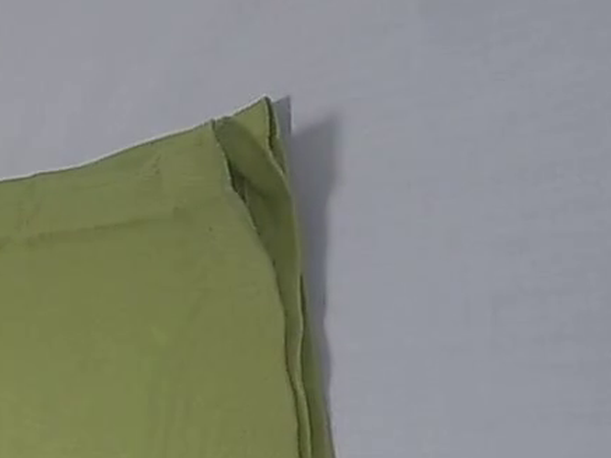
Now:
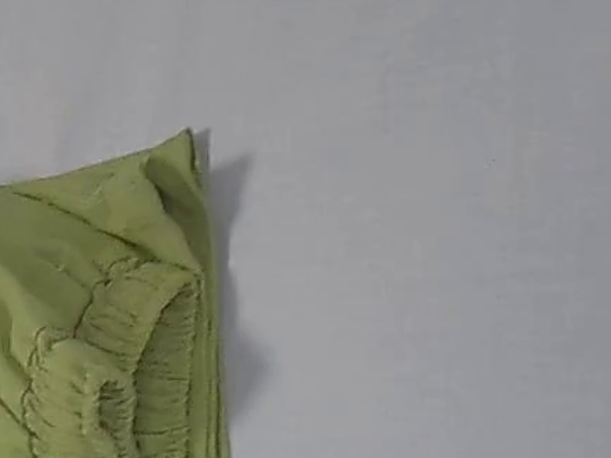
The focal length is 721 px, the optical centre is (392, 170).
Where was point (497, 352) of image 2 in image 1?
[411, 429]
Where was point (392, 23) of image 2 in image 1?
[299, 80]
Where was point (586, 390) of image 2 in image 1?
out of view
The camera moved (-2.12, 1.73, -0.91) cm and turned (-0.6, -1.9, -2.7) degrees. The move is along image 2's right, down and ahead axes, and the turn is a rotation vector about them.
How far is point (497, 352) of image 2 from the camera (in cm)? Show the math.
In image 1: (411, 429)
Lens distortion: too large to triangulate
Depth ≈ 19.9 cm
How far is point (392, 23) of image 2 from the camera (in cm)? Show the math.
In image 1: (299, 80)
Lens distortion: small
With the camera's turn undone = (299, 80) rotated by (0.6, 1.9, 2.7) degrees = (328, 69)
Disparity in x = 328 - 392 = -64 px
Pixels from centre = 328 - 392 = -64 px
Depth = (focal length · move right - pixels from centre · move ahead) / disparity = (721 · (-2.12) - (-64) · (-0.91)) / (-64) = (-1528.52 - 58.24) / (-64) = -1586.76 / (-64) = 24.8 cm
